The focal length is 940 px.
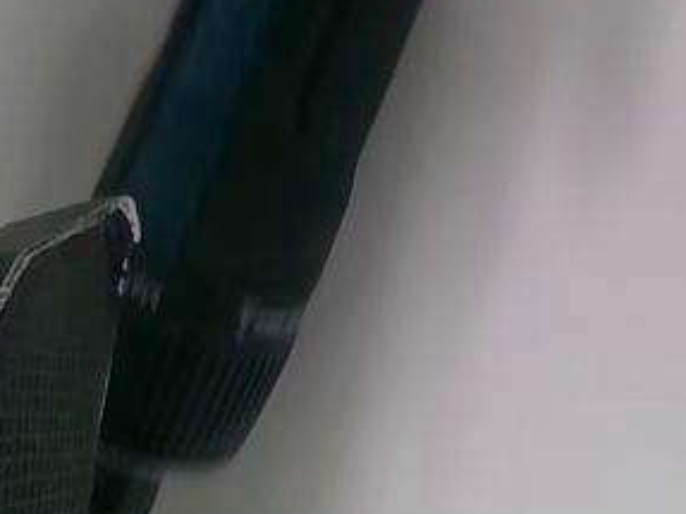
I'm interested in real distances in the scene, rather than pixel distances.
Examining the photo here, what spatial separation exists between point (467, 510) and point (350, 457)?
24 mm

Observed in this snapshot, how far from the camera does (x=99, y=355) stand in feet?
0.304

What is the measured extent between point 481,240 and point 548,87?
1.19 inches

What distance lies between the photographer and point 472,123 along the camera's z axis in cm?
16.7

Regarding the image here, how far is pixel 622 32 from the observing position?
0.536 ft

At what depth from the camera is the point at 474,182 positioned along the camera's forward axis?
16.8 cm

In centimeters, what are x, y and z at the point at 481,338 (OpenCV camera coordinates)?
(2.6, 1.4, 17.2)

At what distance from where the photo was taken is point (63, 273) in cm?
8.3

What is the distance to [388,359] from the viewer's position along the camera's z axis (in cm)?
17.5

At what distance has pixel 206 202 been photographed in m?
0.129

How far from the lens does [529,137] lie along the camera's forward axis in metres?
0.166

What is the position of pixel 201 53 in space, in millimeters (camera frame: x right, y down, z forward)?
(-19, -28, 127)

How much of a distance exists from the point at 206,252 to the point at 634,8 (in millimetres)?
90

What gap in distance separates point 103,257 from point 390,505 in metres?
0.104

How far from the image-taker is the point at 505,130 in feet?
0.546

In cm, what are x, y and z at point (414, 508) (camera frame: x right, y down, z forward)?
(1.4, 4.7, 18.0)
